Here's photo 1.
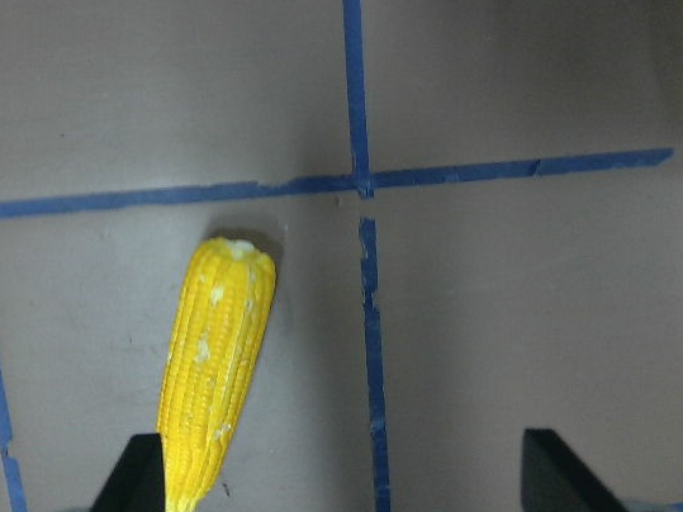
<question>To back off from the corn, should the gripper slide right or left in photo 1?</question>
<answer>right</answer>
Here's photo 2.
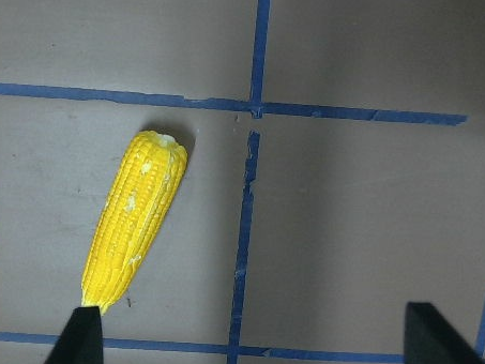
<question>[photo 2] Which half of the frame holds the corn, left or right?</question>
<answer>left</answer>
